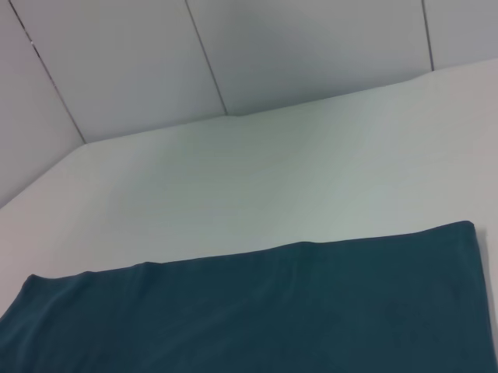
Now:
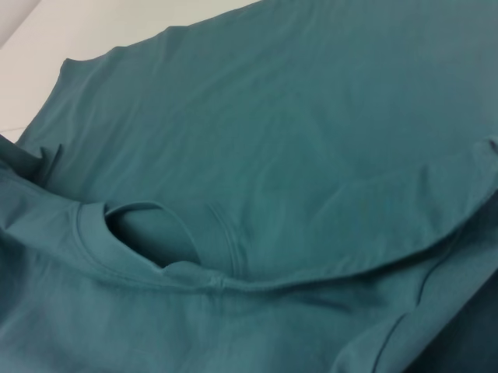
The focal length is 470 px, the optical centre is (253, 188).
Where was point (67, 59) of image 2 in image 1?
[33, 275]
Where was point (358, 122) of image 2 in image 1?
out of view
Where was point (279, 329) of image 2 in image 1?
out of view
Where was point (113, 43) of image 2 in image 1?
[85, 263]
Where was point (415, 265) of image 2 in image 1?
out of view
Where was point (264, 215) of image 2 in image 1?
out of view
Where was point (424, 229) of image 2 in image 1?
out of view
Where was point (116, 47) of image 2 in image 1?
[87, 272]
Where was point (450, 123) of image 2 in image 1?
out of view
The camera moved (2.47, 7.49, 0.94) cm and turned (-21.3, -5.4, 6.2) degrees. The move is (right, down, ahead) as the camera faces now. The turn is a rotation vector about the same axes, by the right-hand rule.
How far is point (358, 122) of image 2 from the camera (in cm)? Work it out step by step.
In image 1: out of view, so can't triangulate
Depth by eye ≈ 33.1 cm
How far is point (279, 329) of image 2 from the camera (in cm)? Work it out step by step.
In image 1: out of view, so can't triangulate
Depth by eye ≈ 25.6 cm
